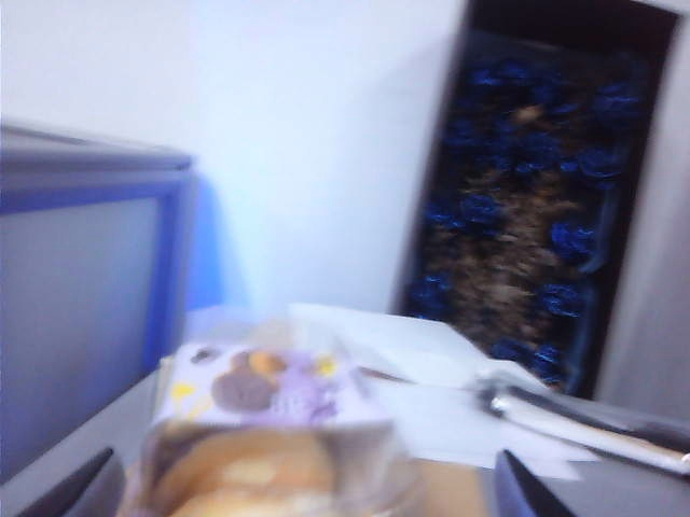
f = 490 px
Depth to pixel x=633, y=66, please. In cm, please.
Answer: 51.3 cm
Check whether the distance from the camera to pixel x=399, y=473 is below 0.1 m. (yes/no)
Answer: no
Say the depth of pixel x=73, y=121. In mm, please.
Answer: 672 mm
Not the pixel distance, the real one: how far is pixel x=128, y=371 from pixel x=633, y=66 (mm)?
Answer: 664 mm
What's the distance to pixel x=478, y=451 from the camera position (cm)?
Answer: 24.2 cm
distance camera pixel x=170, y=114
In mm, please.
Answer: 657 mm
